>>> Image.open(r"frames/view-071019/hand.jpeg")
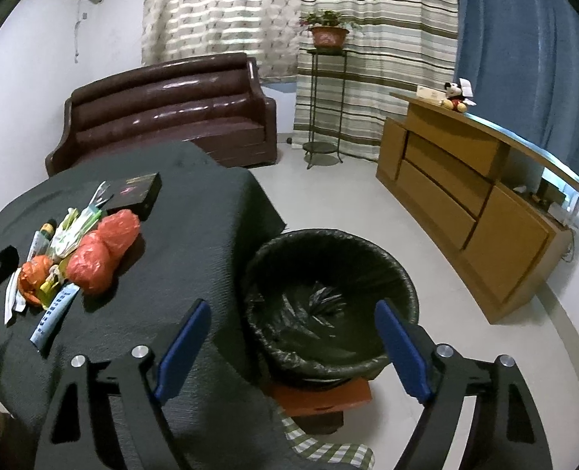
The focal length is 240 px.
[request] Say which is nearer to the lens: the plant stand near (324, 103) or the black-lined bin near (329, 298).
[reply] black-lined bin
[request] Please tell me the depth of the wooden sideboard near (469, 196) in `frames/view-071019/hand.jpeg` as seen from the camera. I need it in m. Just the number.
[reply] 0.804
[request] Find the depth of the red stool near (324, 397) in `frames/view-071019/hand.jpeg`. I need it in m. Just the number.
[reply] 0.347
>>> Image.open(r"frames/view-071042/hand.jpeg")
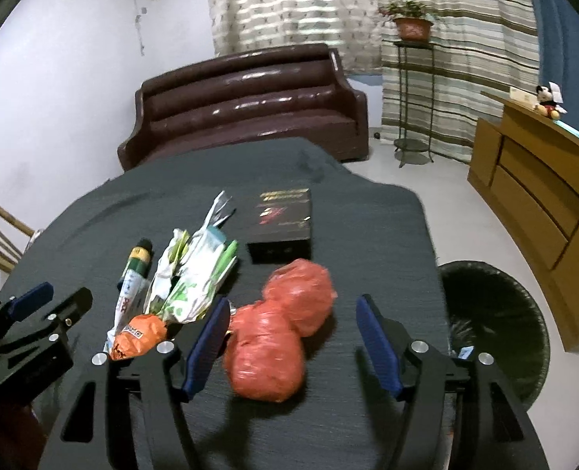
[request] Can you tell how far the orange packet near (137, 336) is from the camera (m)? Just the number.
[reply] 0.123
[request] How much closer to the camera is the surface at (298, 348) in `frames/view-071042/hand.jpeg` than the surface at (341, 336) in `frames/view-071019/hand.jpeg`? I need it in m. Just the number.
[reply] 0.220
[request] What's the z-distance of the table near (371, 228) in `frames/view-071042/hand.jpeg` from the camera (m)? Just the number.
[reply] 0.225
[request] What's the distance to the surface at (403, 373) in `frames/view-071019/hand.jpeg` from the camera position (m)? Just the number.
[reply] 0.069
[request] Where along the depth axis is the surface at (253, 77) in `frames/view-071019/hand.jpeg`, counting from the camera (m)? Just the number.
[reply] 1.774
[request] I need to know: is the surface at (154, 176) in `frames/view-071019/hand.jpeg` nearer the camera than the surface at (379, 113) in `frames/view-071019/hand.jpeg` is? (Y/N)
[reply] Y
